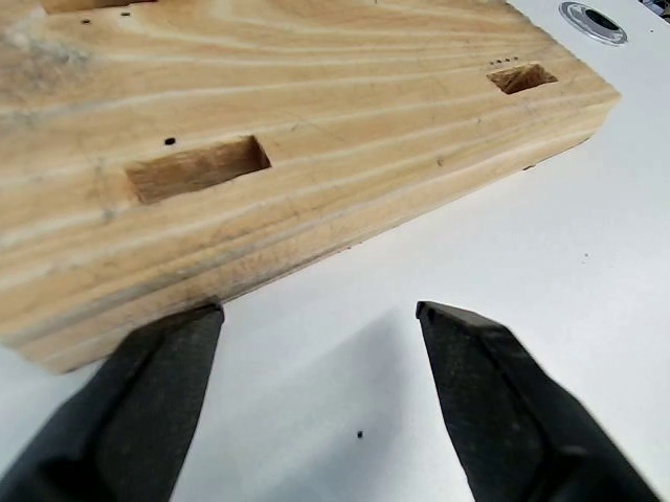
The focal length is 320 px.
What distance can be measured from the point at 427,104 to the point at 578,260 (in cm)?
9.7

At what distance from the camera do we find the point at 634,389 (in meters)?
0.120

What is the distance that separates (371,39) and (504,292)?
0.120m

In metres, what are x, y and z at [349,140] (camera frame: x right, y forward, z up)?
(0.006, 0.105, 0.044)

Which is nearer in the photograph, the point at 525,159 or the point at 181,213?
the point at 181,213

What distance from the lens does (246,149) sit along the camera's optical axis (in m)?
0.098

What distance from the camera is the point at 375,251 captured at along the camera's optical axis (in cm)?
12.8

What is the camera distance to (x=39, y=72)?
0.089 m

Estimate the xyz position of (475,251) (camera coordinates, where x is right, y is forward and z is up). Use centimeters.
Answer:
(6.2, 13.7, 1.0)

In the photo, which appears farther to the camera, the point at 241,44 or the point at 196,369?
the point at 241,44

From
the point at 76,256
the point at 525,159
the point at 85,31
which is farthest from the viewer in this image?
the point at 525,159

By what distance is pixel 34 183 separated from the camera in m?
0.075

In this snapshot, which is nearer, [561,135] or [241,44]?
[241,44]

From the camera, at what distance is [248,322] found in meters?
0.108

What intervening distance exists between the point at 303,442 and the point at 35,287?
0.077 m

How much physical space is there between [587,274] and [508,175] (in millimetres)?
59

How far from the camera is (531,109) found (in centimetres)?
13.8

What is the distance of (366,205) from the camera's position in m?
0.100

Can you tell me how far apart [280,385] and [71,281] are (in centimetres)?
6.1

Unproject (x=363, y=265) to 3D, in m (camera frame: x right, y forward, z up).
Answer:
(0.013, 0.124, 0.004)

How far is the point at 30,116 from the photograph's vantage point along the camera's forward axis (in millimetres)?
82

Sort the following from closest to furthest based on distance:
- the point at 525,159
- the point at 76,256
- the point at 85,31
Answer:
the point at 76,256
the point at 85,31
the point at 525,159
